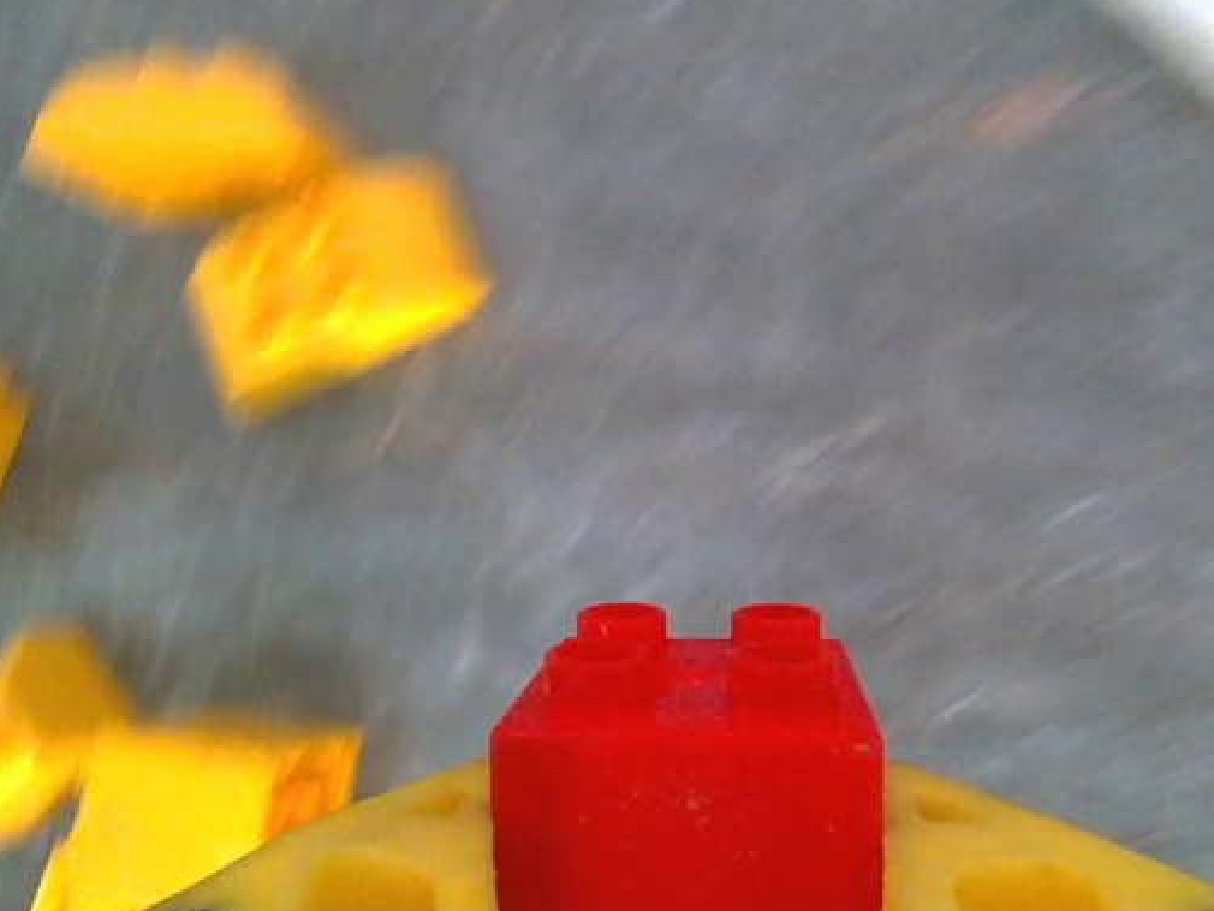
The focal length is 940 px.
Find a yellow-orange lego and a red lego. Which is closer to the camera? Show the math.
Yellow-orange lego: pixel (344, 275), depth ≈ 19.6 cm
Red lego: pixel (686, 784), depth ≈ 6.7 cm
Compare the depths: 6.7 < 19.6
Closer: red lego
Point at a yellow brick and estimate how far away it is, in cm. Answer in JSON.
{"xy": [8, 743], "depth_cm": 18.3}
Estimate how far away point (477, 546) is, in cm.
20.5
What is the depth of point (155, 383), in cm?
22.3
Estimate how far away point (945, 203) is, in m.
0.20
